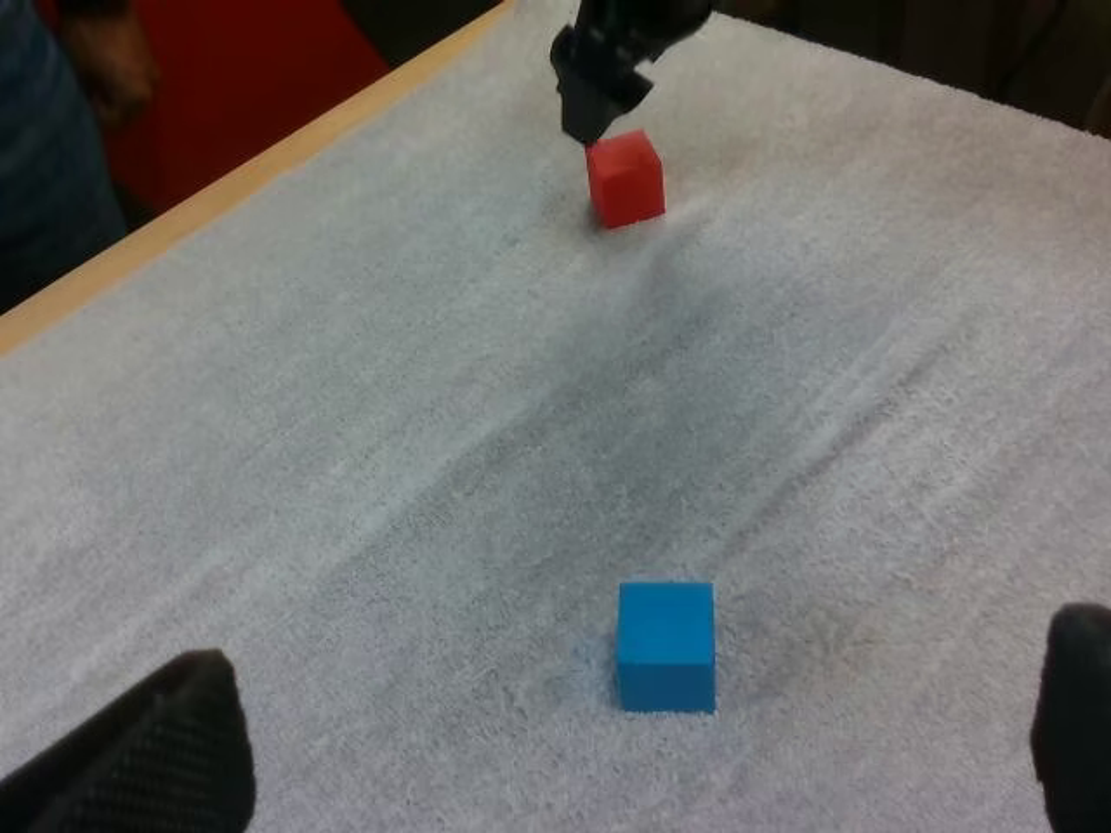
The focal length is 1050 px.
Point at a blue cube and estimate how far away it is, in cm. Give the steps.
Pixel: (665, 616)
Edges: (665, 583), (665, 710)
Apparent size = 710 - 583 = 127 px
Physical size ≈ 5.3 cm
Depth = focal length * physical size / apparent size = 1050 * 5.3 / 127 = 43.8 cm
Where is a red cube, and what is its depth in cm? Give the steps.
Pixel: (622, 163)
Edges: (615, 137), (636, 222)
Apparent size = sqrt((636 - 615)^2 + (222 - 137)^2) = 88 px
Physical size ≈ 5.3 cm
Depth = focal length * physical size / apparent size = 1050 * 5.3 / 88 = 63.2 cm
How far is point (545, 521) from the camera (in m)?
0.522
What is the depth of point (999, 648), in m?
0.448
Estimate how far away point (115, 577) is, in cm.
53.5
